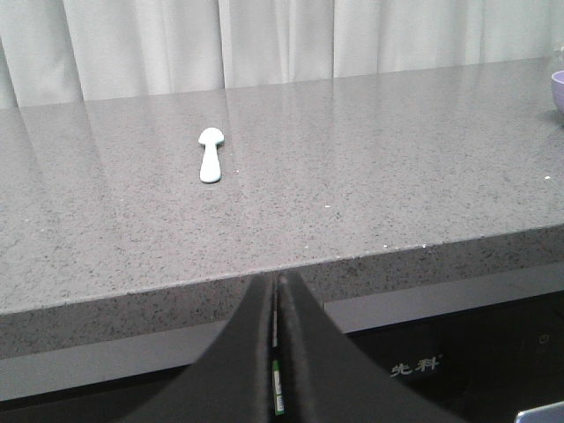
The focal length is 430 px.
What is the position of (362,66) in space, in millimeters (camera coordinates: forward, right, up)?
(911, 191, 262)

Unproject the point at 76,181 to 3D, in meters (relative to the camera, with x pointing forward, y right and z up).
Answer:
(0.479, -0.212, 0.011)

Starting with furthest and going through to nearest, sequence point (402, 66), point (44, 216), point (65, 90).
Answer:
1. point (402, 66)
2. point (65, 90)
3. point (44, 216)

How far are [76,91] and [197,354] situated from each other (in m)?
0.67

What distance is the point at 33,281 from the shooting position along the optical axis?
0.32 meters

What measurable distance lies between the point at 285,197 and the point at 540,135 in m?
0.33

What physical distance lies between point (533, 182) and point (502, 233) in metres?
0.11

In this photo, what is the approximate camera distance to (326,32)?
87.9 cm

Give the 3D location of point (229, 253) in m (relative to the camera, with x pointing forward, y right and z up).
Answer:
(0.333, -0.032, -0.047)

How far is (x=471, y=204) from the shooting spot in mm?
380

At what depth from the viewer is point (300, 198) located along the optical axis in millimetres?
410

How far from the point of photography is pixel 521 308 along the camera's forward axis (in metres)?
0.40

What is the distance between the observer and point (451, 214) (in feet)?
1.20

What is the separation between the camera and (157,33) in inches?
32.44

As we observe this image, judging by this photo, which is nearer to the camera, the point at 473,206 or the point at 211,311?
the point at 211,311

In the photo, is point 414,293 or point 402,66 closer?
point 414,293

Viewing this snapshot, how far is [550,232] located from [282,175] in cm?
24.2

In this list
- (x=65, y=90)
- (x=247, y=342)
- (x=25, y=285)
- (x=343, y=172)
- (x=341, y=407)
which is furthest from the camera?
(x=65, y=90)

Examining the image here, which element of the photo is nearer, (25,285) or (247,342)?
(247,342)

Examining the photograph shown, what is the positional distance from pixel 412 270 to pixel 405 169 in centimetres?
15.1

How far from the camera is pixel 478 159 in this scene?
0.47 meters

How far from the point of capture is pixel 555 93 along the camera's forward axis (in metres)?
0.53
